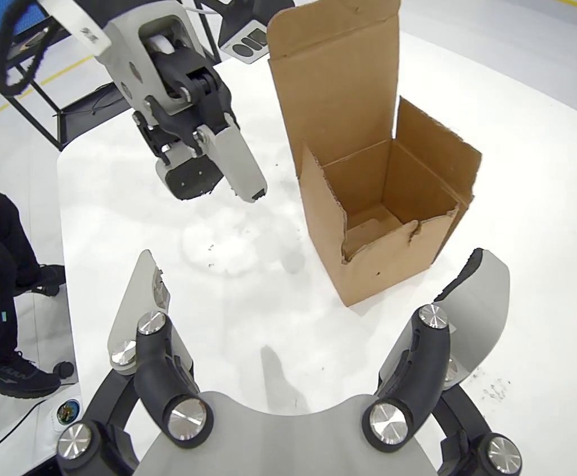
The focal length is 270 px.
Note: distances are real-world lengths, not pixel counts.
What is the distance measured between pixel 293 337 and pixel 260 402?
2.07 inches

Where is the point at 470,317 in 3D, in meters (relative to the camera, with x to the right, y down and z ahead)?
(0.054, 0.024, 0.078)

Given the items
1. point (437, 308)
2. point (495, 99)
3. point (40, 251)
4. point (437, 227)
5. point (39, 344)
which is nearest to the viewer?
point (437, 308)

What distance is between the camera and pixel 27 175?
1.640 meters

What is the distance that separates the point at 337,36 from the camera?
5.62 inches

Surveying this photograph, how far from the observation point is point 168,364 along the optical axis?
0.246ft

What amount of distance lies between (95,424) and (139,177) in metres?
0.356

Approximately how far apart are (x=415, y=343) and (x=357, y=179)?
0.584 feet

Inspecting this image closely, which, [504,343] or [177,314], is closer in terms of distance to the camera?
[504,343]

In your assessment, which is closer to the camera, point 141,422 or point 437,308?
point 437,308

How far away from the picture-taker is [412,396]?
0.200 ft

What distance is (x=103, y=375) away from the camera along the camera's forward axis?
0.780 feet

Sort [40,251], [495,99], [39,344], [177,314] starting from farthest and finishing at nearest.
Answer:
[40,251]
[39,344]
[495,99]
[177,314]

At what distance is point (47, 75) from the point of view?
232.2 cm

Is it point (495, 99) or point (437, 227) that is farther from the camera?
point (495, 99)

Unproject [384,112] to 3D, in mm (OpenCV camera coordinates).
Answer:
(67, -90, 189)

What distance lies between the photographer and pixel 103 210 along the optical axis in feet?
1.138

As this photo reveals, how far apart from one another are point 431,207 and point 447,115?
195mm

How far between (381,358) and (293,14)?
22.7cm

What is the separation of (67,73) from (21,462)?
2.849 metres

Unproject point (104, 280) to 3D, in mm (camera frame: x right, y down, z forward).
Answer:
(-196, 45, 290)

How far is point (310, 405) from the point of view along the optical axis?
19.7 cm

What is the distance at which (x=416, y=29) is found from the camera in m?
1.678
